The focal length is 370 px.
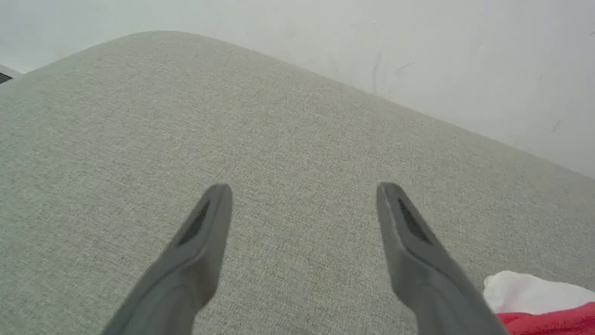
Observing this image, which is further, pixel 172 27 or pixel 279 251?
pixel 172 27

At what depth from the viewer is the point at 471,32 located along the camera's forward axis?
46.0cm

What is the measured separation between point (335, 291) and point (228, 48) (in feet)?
1.13

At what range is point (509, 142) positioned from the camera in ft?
1.72

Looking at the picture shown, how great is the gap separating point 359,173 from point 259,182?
7.5cm

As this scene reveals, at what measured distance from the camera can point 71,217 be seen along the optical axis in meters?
0.21

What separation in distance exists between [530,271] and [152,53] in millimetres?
382

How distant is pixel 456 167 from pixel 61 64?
0.37 meters

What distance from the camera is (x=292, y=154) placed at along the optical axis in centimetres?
27.8

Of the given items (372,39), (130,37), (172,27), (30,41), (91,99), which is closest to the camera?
(91,99)

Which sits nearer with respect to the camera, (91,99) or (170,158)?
(170,158)

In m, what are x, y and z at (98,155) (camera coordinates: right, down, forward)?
(-0.129, -0.007, 0.246)

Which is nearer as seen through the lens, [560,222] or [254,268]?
[254,268]

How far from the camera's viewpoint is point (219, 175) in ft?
0.81

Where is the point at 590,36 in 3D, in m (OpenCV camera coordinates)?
(0.352, -0.156, 0.410)

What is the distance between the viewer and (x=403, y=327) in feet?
0.61

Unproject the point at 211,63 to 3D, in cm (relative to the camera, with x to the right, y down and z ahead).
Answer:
(-9.1, -11.0, 39.1)

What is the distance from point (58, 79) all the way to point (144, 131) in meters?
0.12

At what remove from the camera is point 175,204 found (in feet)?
0.73

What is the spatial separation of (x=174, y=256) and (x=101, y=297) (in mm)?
126

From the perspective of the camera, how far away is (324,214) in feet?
0.77

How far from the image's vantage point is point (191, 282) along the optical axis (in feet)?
0.26

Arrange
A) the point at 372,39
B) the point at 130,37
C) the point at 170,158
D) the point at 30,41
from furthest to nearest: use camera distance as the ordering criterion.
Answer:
the point at 30,41
the point at 372,39
the point at 130,37
the point at 170,158
